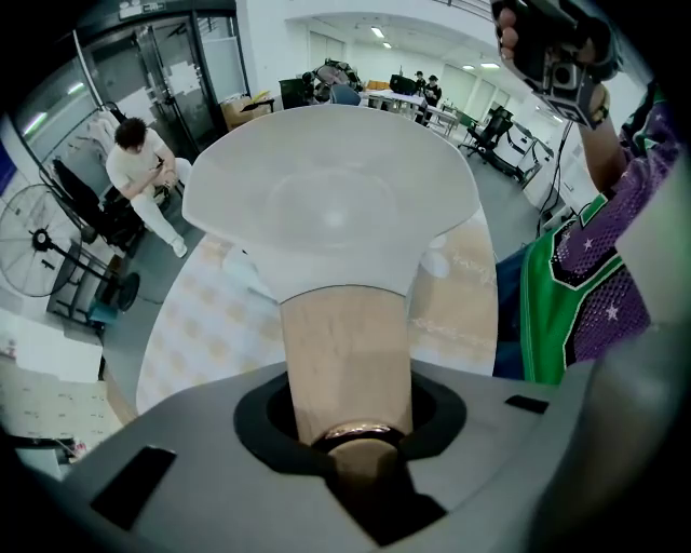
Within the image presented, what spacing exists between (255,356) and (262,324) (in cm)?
5.5

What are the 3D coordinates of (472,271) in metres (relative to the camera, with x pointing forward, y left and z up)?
(0.316, -0.289, 0.006)

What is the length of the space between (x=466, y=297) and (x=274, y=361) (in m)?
0.378

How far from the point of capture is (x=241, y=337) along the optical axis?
24.2 cm

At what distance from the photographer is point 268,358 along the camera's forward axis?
230mm

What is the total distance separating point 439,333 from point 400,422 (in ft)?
0.614

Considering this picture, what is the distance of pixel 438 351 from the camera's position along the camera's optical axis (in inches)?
9.71

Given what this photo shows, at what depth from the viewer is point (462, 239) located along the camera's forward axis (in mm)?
355

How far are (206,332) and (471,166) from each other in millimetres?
3892

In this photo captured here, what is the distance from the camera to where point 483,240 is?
35.8 cm

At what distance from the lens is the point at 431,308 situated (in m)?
0.279

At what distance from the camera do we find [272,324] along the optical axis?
0.833ft

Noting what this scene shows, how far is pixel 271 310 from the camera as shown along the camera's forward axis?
0.265 metres

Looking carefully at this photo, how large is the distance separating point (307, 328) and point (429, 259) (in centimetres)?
29.7

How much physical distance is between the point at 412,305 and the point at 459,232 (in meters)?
0.250

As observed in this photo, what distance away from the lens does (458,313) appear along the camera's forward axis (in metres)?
0.276

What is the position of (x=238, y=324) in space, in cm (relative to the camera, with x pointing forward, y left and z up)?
(25.0, 18.8, -8.9)

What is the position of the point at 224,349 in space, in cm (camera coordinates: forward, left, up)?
(23.0, 21.0, -13.1)
